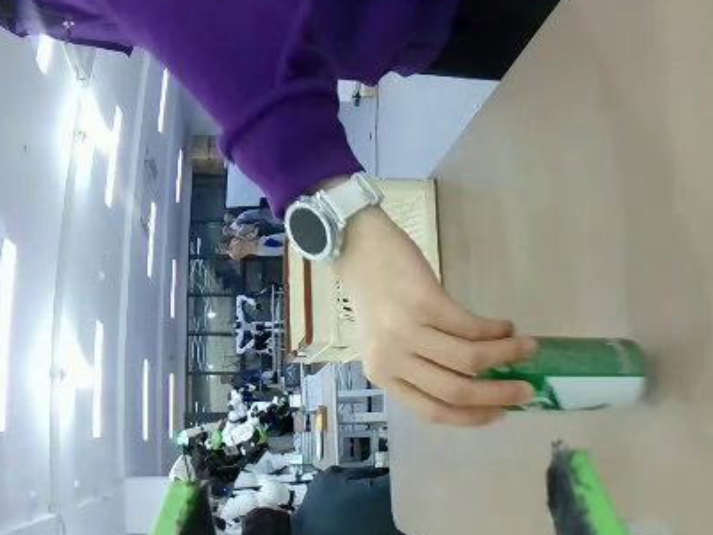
In the real scene, pixel <185, 239> and pixel <68, 395> are separated by 1.720 meters, point to point.
The straight-line distance between pixel <672, 160> and pixel <477, 224> is 0.398 meters.
The distance from the camera to pixel <502, 18> is 0.733 meters.
